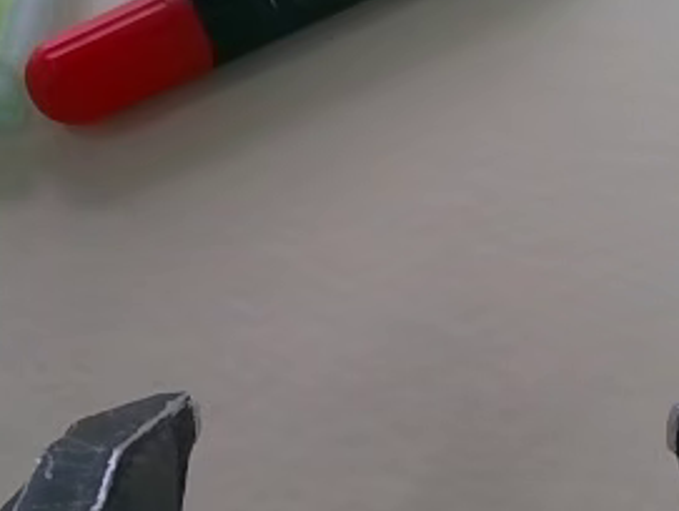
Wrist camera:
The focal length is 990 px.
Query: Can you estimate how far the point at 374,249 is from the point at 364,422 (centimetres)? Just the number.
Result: 3.5
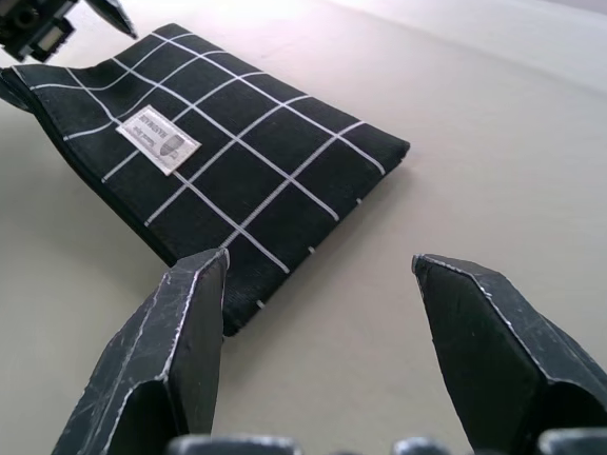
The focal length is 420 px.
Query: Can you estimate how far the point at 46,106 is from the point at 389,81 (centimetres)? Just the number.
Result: 22.4
